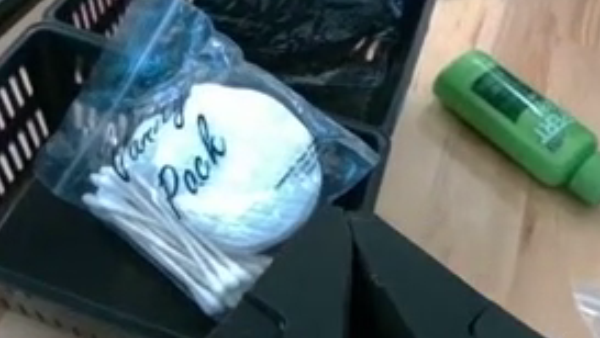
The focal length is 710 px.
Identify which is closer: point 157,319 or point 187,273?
point 187,273

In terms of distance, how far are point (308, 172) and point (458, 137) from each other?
15.1cm

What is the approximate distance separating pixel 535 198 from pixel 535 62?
0.11 metres

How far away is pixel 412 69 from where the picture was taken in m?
0.32

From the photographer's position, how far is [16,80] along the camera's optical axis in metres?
0.29

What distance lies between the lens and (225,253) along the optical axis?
0.23 m

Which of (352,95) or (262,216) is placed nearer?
(262,216)

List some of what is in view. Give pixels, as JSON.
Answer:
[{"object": "black mesh tray", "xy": [9, 205]}]

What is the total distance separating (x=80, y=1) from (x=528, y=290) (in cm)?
24.1

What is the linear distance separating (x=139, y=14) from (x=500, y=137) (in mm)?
188

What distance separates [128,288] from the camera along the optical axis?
284 millimetres

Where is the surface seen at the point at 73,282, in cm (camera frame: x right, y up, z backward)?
(-9.0, -4.5, -28.3)

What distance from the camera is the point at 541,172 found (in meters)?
0.35

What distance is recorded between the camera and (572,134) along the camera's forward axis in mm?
350

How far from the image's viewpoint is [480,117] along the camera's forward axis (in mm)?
366

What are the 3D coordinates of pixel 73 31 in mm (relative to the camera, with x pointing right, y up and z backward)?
(-97, 59, -297)

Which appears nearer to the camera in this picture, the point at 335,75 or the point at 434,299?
the point at 434,299

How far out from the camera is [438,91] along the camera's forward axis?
0.38 m
